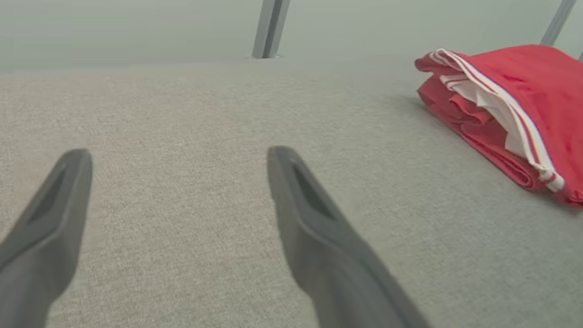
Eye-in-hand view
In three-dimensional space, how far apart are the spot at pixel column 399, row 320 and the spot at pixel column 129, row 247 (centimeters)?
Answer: 19.9
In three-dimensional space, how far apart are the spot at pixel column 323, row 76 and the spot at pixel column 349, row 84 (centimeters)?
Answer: 2.9
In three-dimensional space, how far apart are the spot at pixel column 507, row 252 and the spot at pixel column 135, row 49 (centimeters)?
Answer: 59.2
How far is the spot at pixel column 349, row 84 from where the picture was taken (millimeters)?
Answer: 508
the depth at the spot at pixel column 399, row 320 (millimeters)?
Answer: 71
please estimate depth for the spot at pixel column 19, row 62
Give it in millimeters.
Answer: 598
